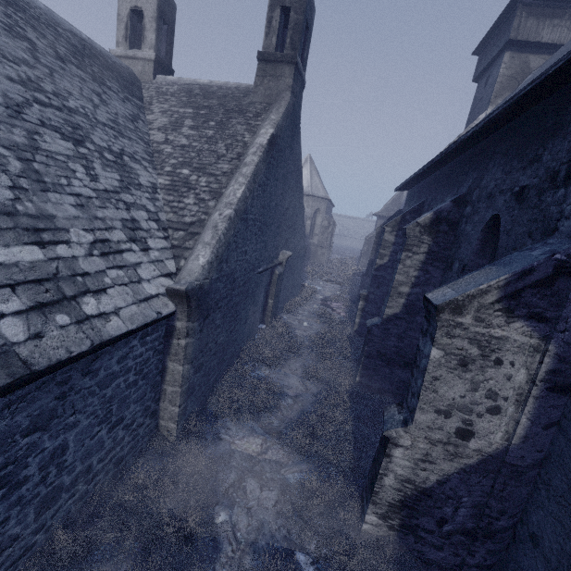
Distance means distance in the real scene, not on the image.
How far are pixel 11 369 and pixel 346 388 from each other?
720 cm

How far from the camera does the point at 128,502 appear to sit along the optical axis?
173 inches

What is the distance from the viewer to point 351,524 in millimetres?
4599

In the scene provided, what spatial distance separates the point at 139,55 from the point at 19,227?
36.4ft

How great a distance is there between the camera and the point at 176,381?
17.9 feet

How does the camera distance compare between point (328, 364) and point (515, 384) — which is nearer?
point (515, 384)

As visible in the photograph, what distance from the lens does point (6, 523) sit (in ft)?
10.3

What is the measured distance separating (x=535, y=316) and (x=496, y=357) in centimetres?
65

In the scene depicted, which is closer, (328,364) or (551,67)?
(551,67)

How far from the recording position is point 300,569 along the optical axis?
4.11 m

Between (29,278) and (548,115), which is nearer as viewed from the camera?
(29,278)

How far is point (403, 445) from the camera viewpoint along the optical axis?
4039 mm

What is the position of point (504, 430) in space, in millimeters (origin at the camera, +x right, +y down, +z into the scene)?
(2759, 1822, 3710)

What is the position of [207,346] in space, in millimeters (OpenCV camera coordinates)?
(-1642, 1289, 6317)

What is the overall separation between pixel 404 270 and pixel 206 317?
16.8 ft

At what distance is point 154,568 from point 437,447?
12.5 ft

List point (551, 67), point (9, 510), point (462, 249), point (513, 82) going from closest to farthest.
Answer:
point (9, 510), point (551, 67), point (462, 249), point (513, 82)

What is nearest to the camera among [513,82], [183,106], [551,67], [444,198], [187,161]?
[551,67]

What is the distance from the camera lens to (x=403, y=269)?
25.2 feet

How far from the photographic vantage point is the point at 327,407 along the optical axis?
7.41m

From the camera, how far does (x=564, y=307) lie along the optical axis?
328 cm

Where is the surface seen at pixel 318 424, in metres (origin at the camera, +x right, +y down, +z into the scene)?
(0.73, 3.02, 6.48)

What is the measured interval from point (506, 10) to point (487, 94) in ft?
10.7
